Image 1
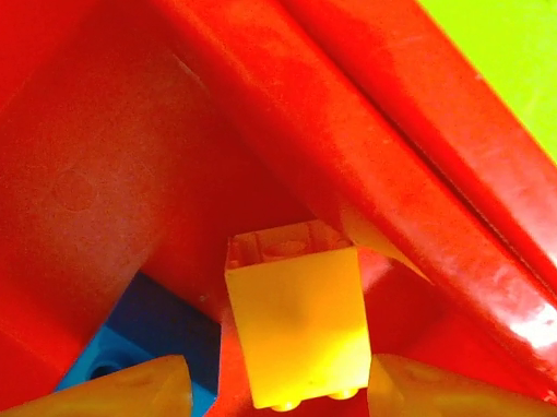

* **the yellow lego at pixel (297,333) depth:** 108 millimeters.
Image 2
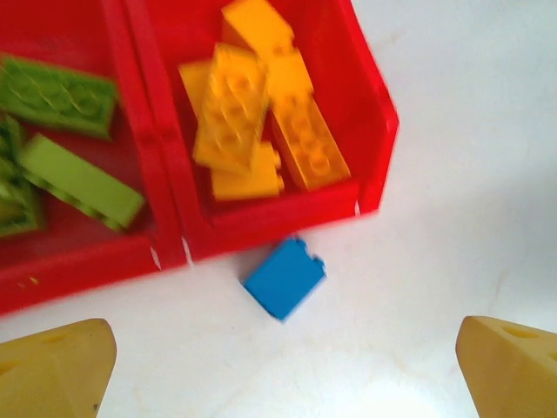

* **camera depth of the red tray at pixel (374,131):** 188 millimeters.
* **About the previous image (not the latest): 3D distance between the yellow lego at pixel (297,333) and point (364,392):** 57 millimeters.
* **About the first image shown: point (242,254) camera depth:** 117 millimeters.
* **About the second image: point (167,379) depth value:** 202 millimeters.
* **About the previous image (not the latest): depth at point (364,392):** 148 millimeters.
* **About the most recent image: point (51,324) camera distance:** 195 millimeters.
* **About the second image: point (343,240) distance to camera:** 244 millimeters.
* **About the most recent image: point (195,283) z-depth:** 217 millimeters.
